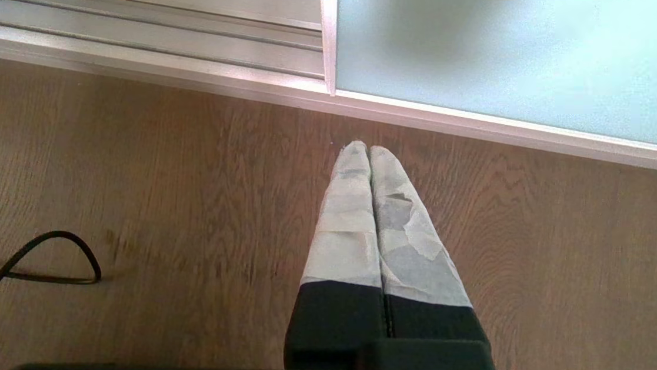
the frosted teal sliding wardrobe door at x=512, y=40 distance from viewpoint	14.0 in
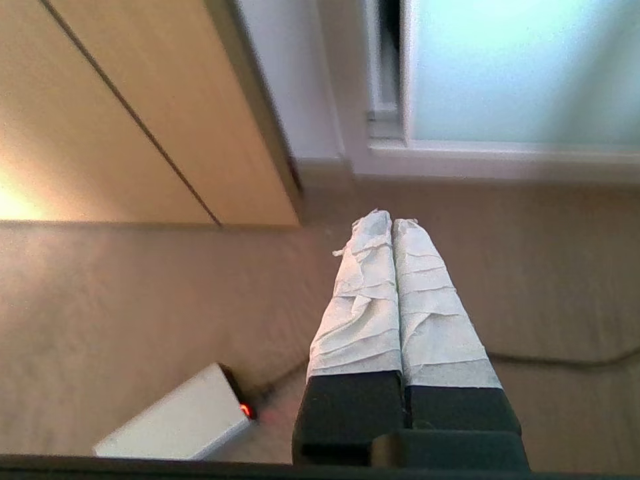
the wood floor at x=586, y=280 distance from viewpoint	26.2 in
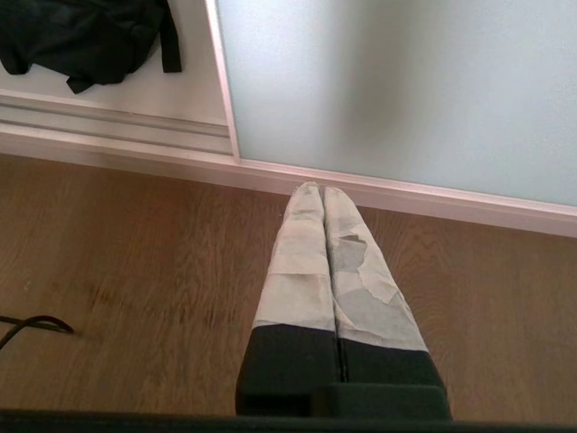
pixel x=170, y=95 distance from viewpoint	31.5 in
